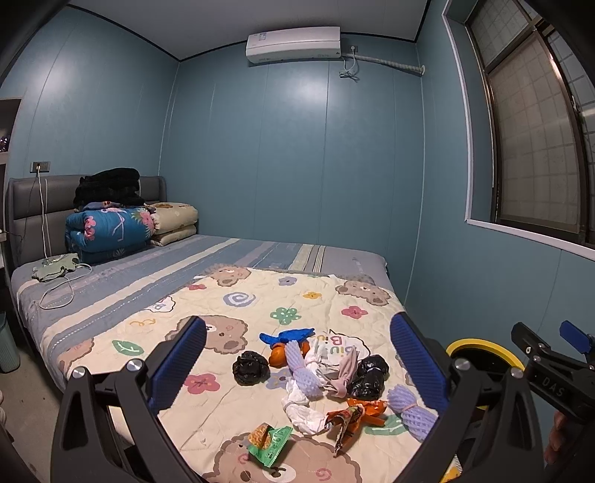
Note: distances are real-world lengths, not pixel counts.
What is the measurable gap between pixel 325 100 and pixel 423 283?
171.2 cm

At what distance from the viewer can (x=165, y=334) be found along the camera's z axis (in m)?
0.526

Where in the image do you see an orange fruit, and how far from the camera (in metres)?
(278, 355), 0.490 metres

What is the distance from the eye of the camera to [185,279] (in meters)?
1.017

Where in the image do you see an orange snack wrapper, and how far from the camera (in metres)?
[353, 412], 0.279 metres

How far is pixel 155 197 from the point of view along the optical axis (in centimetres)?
211.6

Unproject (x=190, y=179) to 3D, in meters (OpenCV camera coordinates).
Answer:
(-1.117, -0.769, 2.122)

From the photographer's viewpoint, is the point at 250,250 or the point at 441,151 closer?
the point at 441,151

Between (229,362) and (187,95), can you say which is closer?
(229,362)

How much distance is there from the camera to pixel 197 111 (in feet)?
6.397

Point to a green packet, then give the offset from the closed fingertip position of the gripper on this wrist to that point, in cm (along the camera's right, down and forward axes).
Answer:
[271,447], offset (-3.7, 24.4, 10.5)

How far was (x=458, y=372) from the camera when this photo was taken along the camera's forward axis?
6.1cm

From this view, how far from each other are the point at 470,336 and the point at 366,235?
1241mm

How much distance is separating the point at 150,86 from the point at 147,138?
63.7 cm

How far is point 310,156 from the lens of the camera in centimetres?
182.1

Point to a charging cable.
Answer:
[69, 293]

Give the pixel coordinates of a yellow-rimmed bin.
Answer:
(483, 353)

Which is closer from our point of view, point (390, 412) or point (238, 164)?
point (390, 412)

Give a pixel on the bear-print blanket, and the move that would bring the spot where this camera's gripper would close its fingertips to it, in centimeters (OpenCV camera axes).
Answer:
(237, 297), offset (-21.6, 12.8, 66.5)

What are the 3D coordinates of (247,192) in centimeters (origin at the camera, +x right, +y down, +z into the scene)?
(-45.7, -55.4, 201.3)

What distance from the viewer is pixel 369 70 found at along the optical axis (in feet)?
4.955

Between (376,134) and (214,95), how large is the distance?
66.17 inches

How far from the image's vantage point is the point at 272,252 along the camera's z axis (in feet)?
5.473
